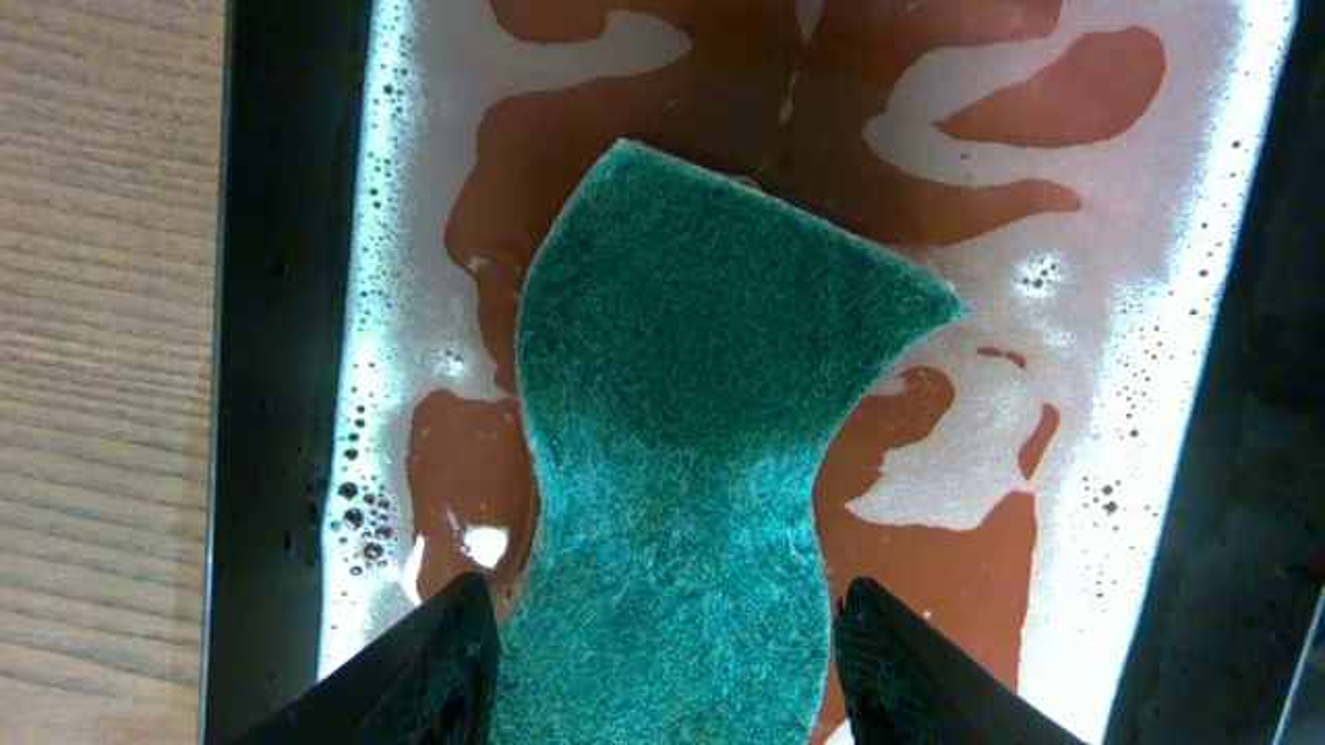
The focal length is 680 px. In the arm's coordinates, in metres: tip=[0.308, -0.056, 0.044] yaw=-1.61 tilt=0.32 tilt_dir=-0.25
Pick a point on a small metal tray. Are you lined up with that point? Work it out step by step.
Small metal tray: pixel (290, 311)
Going straight down, the gripper lands at: (654, 546)
Offset right in the picture ≈ -0.063 m
Offset up in the picture ≈ 0.041 m
Picture right, in the arm's axes = (cos(yaw), sin(yaw)) = (cos(-1.61), sin(-1.61)) = (-0.039, -0.999)
Picture up, in the arm's axes = (-sin(yaw), cos(yaw)) = (0.999, -0.039)
Move = offset right * picture right + offset up * picture up = -0.063 * (-0.039, -0.999) + 0.041 * (0.999, -0.039) = (0.043, 0.061) m
Target = tip + move = (0.308, -0.056) + (0.043, 0.061) = (0.351, 0.005) m
Length of the move = sqrt(0.043^2 + 0.061^2) = 0.075 m
Lined up (within 0.02 m)? 0.075 >= 0.02, so no
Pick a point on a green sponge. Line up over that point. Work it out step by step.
Green sponge: pixel (704, 373)
Going straight down, the gripper lands at: (654, 546)
Offset right in the picture ≈ 0.008 m
Offset up in the picture ≈ 0.031 m
Picture right, in the arm's axes = (cos(yaw), sin(yaw)) = (cos(-1.61), sin(-1.61)) = (-0.039, -0.999)
Picture up, in the arm's axes = (-sin(yaw), cos(yaw)) = (0.999, -0.039)
Move = offset right * picture right + offset up * picture up = 0.008 * (-0.039, -0.999) + 0.031 * (0.999, -0.039) = (0.031, -0.009) m
Target = tip + move = (0.308, -0.056) + (0.031, -0.009) = (0.339, -0.065) m
Length of the move = sqrt(0.031^2 + (-0.009)^2) = 0.032 m
Lined up before the move (within 0.02 m)? 0.032 >= 0.02, so no
